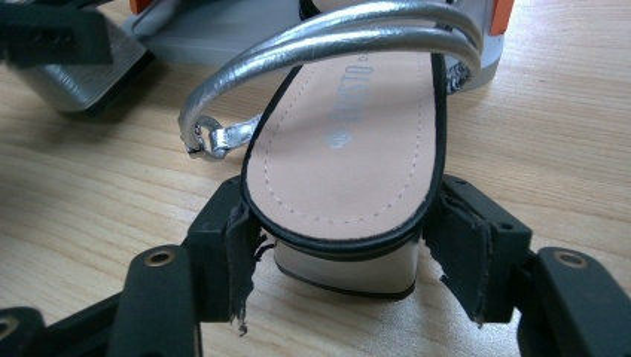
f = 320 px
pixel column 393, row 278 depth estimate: 0.086 meters
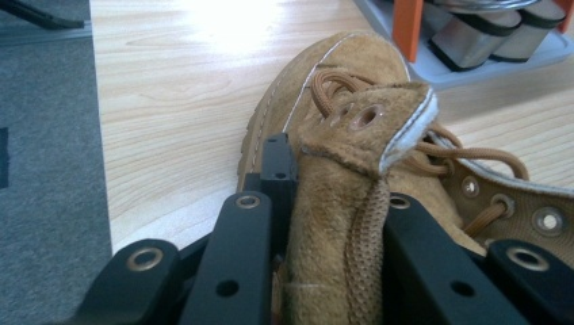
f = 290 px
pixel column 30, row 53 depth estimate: 0.964 meters
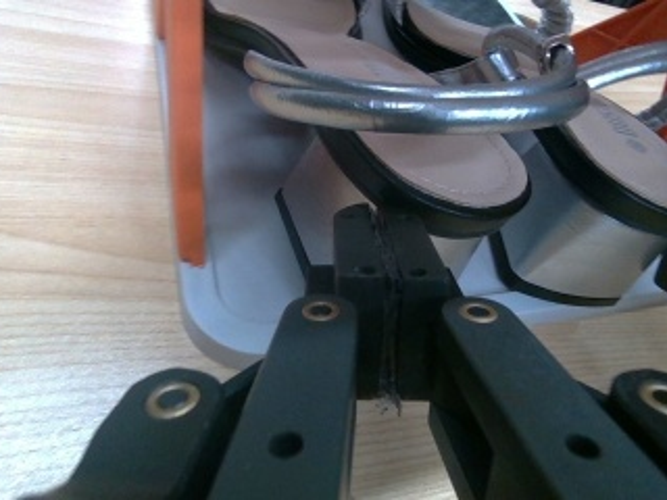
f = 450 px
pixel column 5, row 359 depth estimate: 0.115 meters
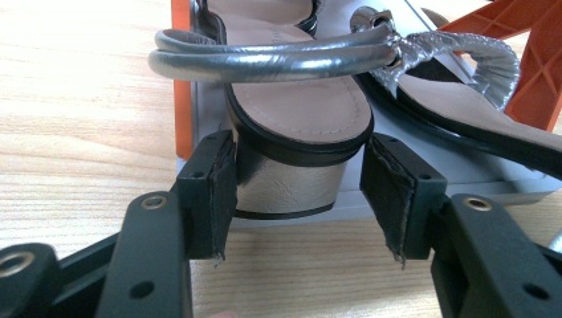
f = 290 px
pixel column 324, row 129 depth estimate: 0.090 meters
